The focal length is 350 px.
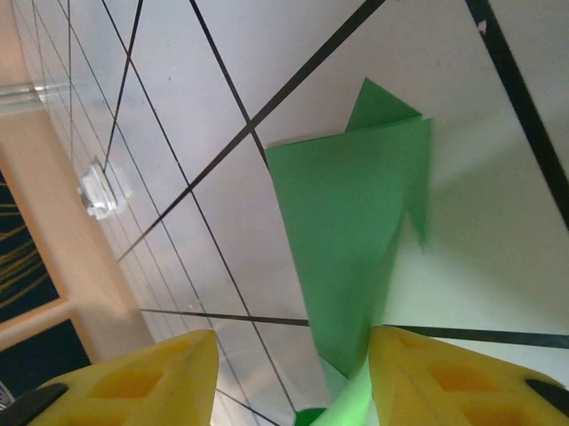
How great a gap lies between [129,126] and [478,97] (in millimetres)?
283

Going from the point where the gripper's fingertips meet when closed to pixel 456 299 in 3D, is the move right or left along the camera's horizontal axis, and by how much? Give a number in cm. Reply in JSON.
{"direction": "right", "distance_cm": 5.1}

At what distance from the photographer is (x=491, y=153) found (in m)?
0.08

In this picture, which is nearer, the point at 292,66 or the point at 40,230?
the point at 292,66

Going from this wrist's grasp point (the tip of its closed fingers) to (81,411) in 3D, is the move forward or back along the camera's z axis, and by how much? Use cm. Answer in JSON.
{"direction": "back", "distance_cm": 3.5}

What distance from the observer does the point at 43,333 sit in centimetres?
64.4

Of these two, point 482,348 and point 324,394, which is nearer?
point 482,348

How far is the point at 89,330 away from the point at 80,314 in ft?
0.12

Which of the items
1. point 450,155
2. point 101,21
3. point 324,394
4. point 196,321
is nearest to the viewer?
point 450,155

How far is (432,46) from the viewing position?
0.281ft

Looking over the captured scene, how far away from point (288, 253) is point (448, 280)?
82 mm

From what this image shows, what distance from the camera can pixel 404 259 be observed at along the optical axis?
0.12 m

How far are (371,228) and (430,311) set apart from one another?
0.111ft

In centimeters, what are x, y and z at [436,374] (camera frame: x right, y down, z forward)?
(3.1, 3.1, 7.0)

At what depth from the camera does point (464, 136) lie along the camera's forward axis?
8.8cm

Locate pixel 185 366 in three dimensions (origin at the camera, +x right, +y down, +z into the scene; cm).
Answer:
(-2.0, 3.0, 7.0)

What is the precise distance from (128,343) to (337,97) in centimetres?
74.2

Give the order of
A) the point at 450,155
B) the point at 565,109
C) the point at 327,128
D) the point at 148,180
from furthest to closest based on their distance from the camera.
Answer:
the point at 148,180 → the point at 327,128 → the point at 450,155 → the point at 565,109

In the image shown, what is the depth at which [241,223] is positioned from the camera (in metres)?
0.20

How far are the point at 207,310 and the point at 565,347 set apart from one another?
0.907 ft

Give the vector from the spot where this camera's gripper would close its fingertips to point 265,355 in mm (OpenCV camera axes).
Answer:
(-16, 65, 158)

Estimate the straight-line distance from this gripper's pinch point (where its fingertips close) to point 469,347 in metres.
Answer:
0.06

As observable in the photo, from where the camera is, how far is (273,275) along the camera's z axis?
19.5cm

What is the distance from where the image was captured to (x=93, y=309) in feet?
2.26

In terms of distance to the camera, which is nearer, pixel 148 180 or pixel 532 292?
pixel 532 292

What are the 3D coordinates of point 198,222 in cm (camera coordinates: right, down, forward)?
(-6.2, 0.4, 25.5)

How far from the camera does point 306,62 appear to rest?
0.390 feet
